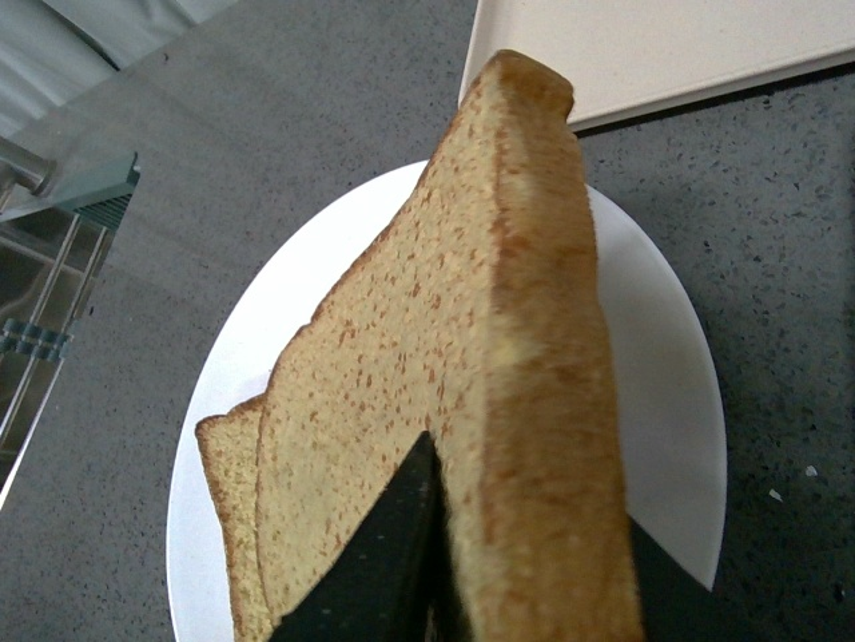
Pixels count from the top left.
What's the left-right separation from the fingertips to the plate at pixel (672, 417), in cm?
=> Right: 6.0 cm.
How much further along its pointing direction must the tool tip go to reach the level of the plate at pixel (672, 417), in cm?
=> 4.0 cm.
